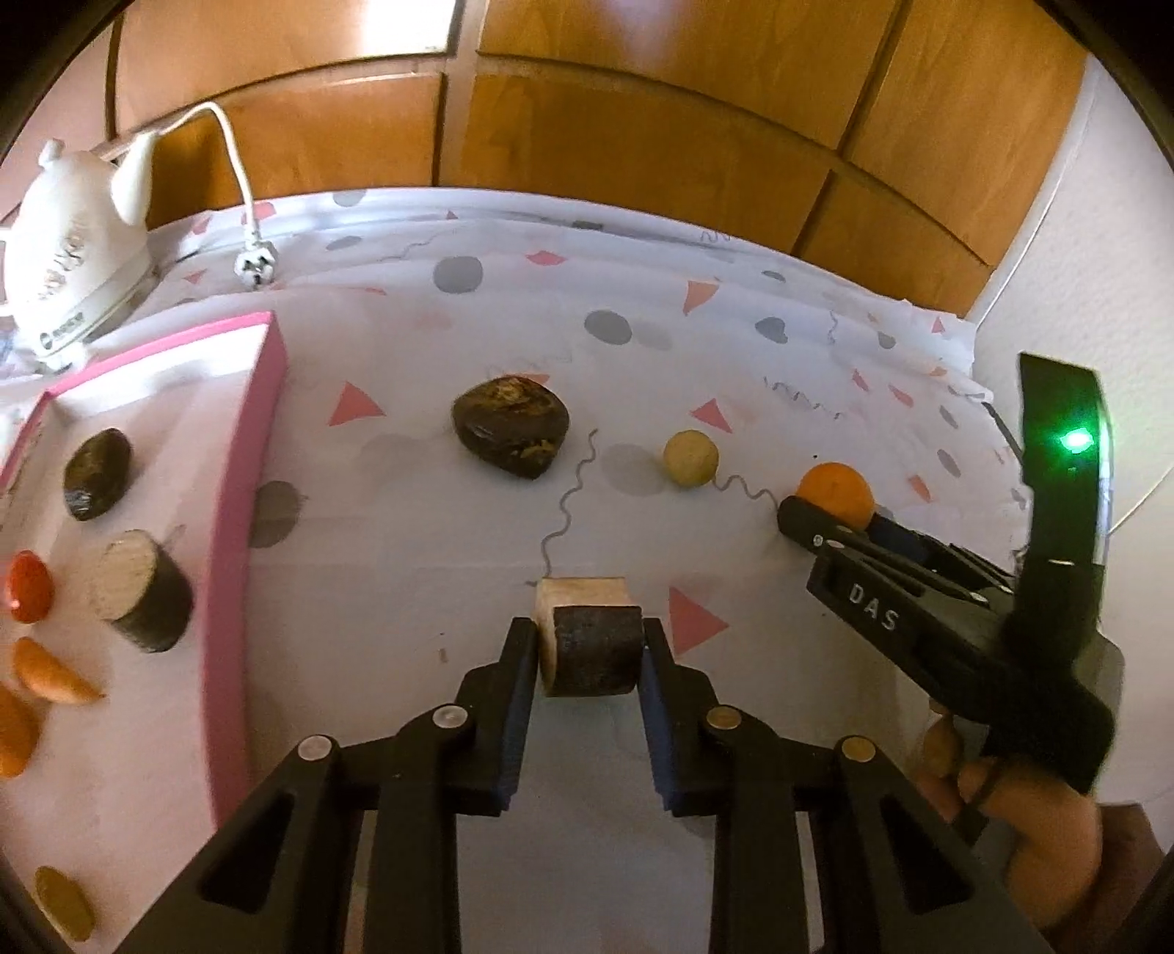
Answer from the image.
Comparing the small yellowish round fruit @ (690, 459) and the dark lumpy fruit @ (512, 435), the physically smaller object is the small yellowish round fruit.
Since the small yellowish round fruit @ (690, 459) won't move, the pink-rimmed tray @ (243, 514) must go to the right in the image to meet it.
The displacement taking the dark lumpy fruit @ (512, 435) to the small yellowish round fruit @ (690, 459), expressed in the camera's left/right, up/down and forward/back, is 7.1 centimetres right, 0.7 centimetres down and 1.6 centimetres forward.
toward the small yellowish round fruit @ (690, 459), the camera-relative depth direction for the pink-rimmed tray @ (243, 514): farther
